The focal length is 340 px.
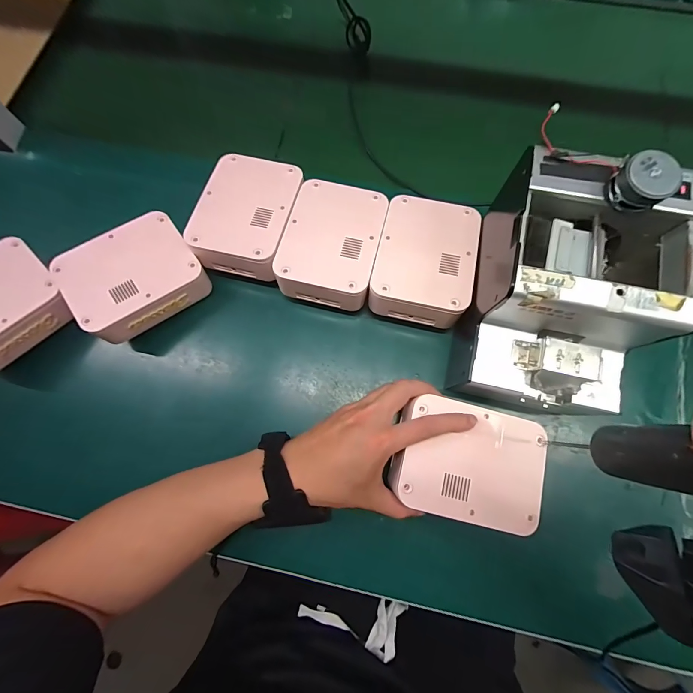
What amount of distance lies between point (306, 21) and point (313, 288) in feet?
1.582

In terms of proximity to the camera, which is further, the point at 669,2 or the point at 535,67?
the point at 535,67

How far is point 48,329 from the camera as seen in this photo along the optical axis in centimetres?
37.1

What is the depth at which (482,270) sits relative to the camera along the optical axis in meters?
0.331

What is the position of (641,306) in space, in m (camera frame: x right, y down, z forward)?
(0.199, -0.027, 0.228)

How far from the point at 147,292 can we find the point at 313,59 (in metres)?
0.461

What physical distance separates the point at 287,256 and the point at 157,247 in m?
0.140

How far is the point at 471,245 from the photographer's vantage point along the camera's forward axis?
13.52 inches

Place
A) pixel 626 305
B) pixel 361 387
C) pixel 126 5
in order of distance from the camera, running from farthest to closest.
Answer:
1. pixel 126 5
2. pixel 361 387
3. pixel 626 305

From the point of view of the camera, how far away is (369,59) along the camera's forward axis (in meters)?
0.498

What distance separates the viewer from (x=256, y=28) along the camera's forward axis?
0.520m

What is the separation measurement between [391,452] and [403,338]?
146 mm

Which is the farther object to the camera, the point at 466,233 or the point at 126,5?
the point at 126,5

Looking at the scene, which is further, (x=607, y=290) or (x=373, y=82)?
(x=373, y=82)

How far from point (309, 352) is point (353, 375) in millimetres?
56

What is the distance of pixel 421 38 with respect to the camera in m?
0.582

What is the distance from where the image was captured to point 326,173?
52.5 cm

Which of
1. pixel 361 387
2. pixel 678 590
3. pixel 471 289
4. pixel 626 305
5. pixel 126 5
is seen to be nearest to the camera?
pixel 678 590

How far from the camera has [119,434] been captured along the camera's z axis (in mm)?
410

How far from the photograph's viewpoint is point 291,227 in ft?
1.156

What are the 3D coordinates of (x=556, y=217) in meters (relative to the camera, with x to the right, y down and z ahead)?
(0.165, -0.102, 0.267)

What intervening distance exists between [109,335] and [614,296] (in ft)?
1.438

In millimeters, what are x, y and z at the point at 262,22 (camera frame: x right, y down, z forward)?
(-129, -499, 523)
